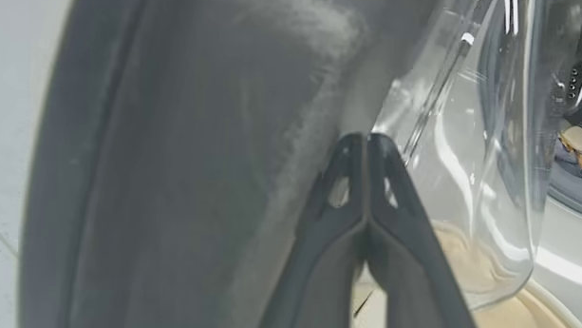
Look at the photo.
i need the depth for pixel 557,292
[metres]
It's roughly 0.520 m from the lens.
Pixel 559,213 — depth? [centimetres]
Estimated at 49.9 cm.
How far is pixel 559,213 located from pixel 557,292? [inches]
About 3.8 in apart.
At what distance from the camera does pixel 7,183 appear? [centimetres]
Estimated at 74.8 cm.
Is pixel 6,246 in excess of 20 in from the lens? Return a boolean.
True
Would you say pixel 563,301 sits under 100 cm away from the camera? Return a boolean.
True
